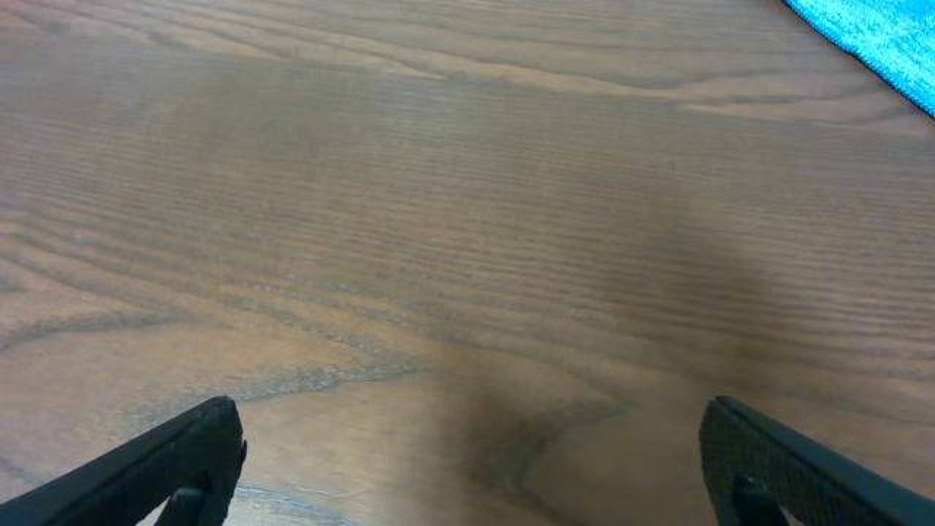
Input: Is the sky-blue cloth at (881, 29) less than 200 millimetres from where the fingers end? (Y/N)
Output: N
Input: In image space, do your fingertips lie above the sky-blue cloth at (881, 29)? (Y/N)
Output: N
